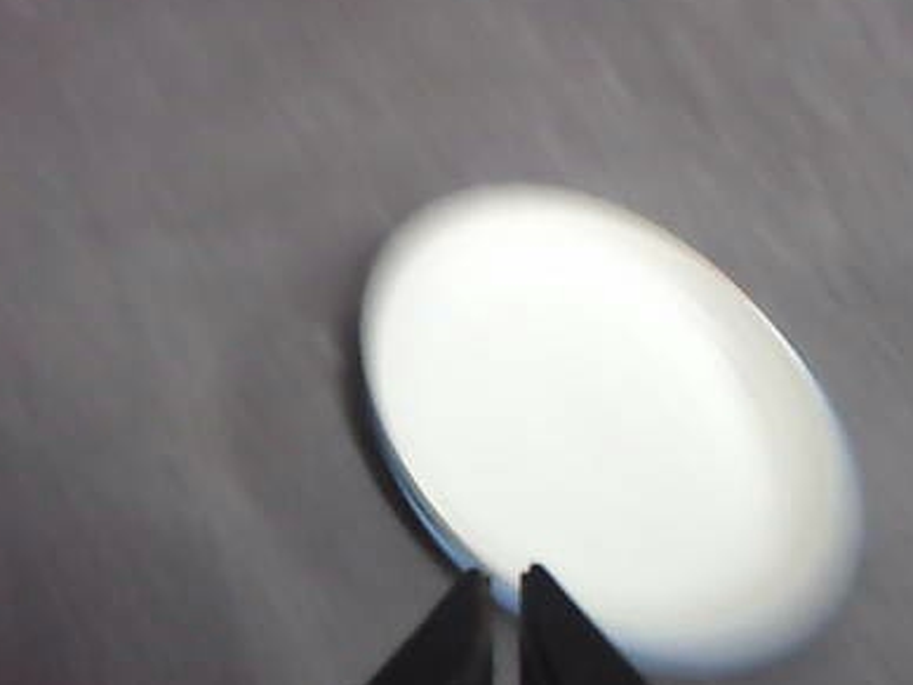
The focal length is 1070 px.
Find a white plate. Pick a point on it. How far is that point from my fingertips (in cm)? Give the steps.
Where the fingertips would meet: at (516, 599), depth ≈ 12.3 cm
White plate: at (596, 413), depth ≈ 45.5 cm
Forward = object depth − fingertip depth = 45.5 − 12.3 = 33.2 cm
Right of the fingertips ≈ 3.7 cm
Down from the fingertips ≈ 0.1 cm
Distance = √(forward² + right² + down²) = √(33.2² + 3.7² + 0.1²) = 33.4 cm
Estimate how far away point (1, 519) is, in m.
0.361
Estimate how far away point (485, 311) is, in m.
0.474
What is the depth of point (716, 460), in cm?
45.2
